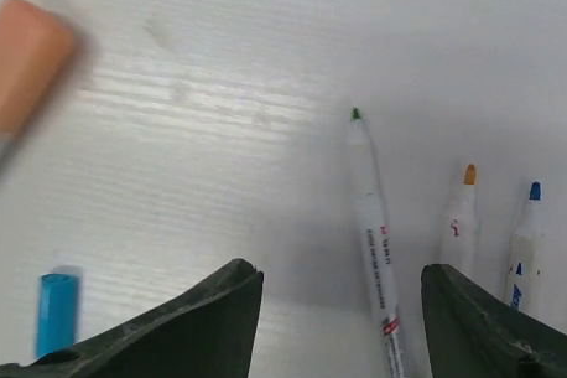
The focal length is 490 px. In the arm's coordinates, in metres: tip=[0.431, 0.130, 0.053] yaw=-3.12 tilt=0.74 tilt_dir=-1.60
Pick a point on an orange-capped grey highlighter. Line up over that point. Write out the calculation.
Orange-capped grey highlighter: pixel (12, 65)
Going straight down, the gripper lands at: (335, 246)
Gap right in the image ≈ -0.107 m
Gap up in the image ≈ 0.064 m
Image right, in the arm's axes = (cos(yaw), sin(yaw)) = (cos(-3.12), sin(-3.12)) = (-1.000, -0.022)
Image up, in the arm's axes = (-sin(yaw), cos(yaw)) = (0.022, -1.000)
Move = gap right × image right + gap up × image up = -0.107 × (-1.000, -0.022) + 0.064 × (0.022, -1.000) = (0.108, -0.062) m
New position = tip + move = (0.431, 0.130) + (0.108, -0.062) = (0.539, 0.068) m
Distance to move = √(0.108² + (-0.062)²) = 0.125 m
Lined up to begin with (within 0.02 m)? 0.125 ≥ 0.02, so no
